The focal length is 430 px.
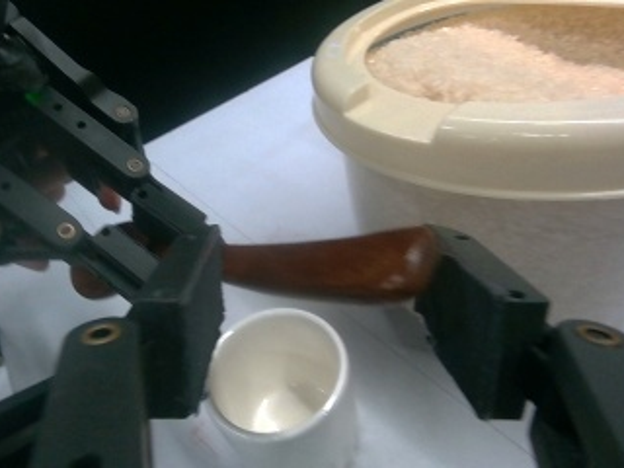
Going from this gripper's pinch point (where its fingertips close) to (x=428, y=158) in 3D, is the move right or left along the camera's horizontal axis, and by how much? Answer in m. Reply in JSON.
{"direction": "right", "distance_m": 0.039}

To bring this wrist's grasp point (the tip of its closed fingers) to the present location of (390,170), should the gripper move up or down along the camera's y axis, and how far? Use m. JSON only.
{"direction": "up", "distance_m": 0.030}

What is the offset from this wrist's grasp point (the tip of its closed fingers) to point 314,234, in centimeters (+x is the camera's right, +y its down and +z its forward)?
(0.1, -0.6, 23.0)

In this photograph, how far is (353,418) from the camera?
0.653ft

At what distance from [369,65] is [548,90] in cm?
7.9

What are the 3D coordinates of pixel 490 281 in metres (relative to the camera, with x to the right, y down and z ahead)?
(0.032, 0.009, 0.078)

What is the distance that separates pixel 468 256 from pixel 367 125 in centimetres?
8.9

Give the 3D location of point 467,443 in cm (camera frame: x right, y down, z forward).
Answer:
(7.5, 10.2, 21.0)

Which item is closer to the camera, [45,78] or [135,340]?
[135,340]

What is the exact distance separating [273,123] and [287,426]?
0.359 m

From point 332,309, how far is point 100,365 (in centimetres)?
23.1

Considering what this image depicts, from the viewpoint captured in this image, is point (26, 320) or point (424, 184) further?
point (26, 320)

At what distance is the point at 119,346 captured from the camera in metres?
0.064

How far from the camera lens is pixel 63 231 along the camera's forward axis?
12.6 centimetres

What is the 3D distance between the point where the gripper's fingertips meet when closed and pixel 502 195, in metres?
0.071

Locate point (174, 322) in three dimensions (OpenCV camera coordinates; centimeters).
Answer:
(-2.3, 1.5, 7.0)

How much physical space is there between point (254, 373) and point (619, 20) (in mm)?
246

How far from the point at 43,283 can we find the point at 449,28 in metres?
0.363

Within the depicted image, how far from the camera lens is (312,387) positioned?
22.7cm

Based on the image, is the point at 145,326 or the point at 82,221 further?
the point at 82,221

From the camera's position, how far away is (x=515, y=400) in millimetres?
78

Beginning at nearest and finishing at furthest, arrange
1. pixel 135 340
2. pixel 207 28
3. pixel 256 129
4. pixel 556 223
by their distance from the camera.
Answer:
pixel 135 340
pixel 556 223
pixel 256 129
pixel 207 28

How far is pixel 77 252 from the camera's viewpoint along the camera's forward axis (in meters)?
0.126

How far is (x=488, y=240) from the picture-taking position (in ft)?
0.570

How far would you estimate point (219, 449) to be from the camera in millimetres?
226

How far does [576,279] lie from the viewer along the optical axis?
0.586 feet

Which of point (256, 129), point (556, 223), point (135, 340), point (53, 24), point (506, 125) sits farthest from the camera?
point (53, 24)
